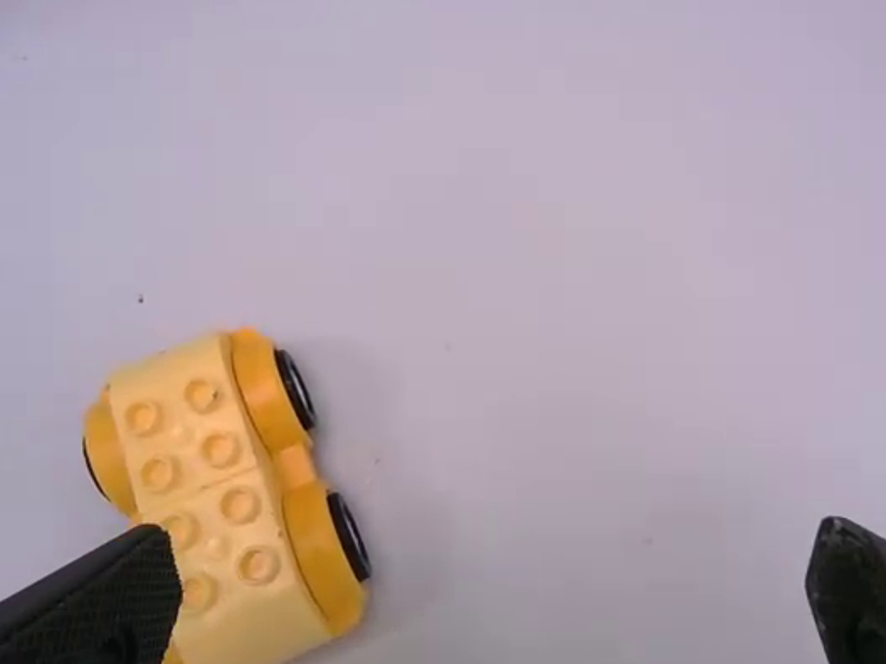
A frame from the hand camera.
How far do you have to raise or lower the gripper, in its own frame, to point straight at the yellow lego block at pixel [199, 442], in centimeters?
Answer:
down 3.1 cm
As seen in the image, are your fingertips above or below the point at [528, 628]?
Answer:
above
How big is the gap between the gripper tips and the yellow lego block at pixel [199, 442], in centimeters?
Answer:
10.7 cm
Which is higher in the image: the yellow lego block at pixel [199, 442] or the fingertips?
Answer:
the yellow lego block at pixel [199, 442]
